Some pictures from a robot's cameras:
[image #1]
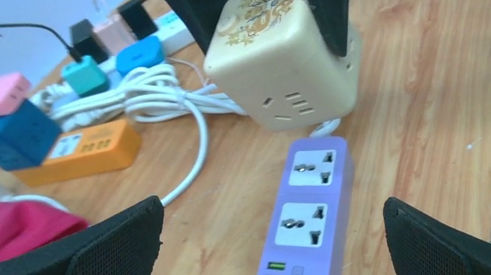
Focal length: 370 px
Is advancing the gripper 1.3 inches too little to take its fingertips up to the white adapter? Yes
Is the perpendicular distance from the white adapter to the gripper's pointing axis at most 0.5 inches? No
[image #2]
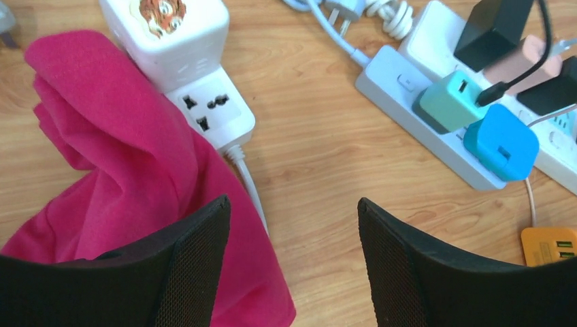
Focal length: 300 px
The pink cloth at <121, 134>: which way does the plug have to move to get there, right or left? Left
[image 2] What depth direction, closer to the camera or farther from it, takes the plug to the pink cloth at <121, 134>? Closer
